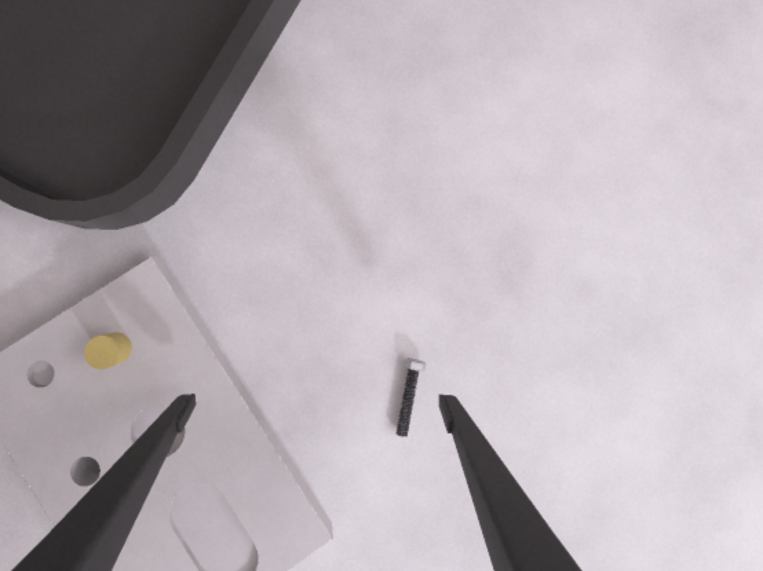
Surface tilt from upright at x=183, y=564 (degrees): 89
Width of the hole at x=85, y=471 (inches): 0.4
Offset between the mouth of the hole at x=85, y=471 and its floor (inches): 0.5
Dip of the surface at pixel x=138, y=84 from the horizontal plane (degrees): 0
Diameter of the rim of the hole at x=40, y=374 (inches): 0.4
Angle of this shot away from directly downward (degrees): 8
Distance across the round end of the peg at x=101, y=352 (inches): 0.5
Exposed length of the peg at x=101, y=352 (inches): 0.5
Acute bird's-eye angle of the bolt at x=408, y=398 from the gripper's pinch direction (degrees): 78
